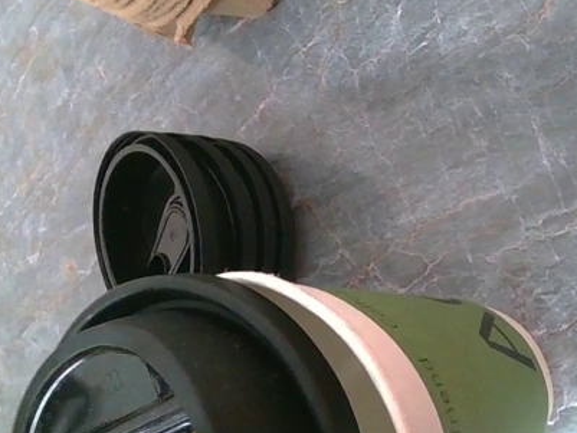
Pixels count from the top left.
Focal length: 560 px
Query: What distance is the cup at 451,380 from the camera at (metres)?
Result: 0.118 m.
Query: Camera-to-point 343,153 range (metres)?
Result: 0.248 m.
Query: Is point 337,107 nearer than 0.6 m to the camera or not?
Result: Yep.
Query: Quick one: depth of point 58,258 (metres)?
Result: 0.431 m.
